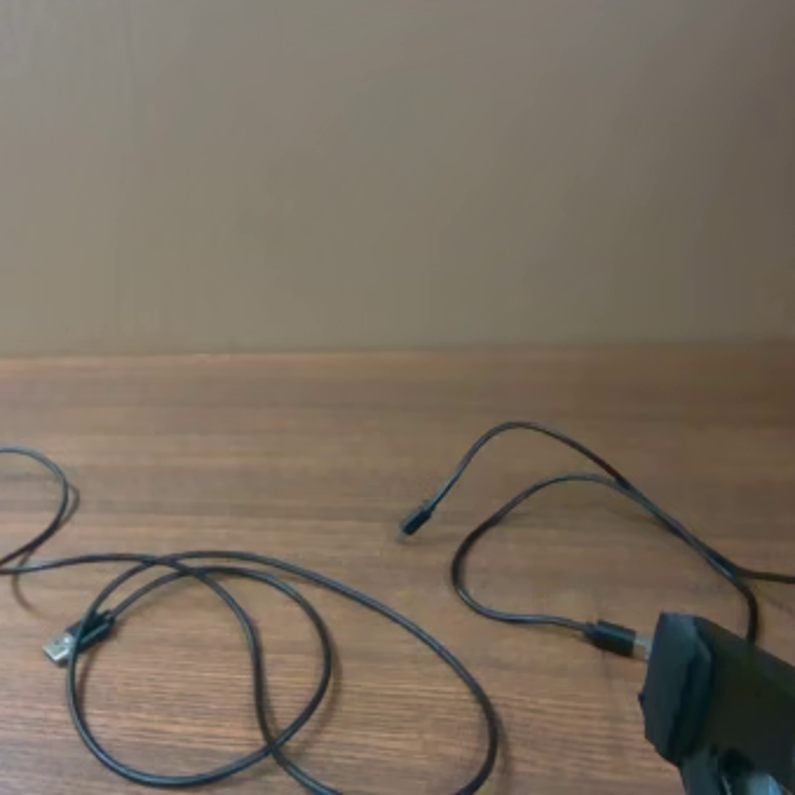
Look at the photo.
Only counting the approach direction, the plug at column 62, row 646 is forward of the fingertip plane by 0.196 meters.
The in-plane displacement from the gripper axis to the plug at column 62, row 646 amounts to 0.111 meters left and 0.193 meters down.
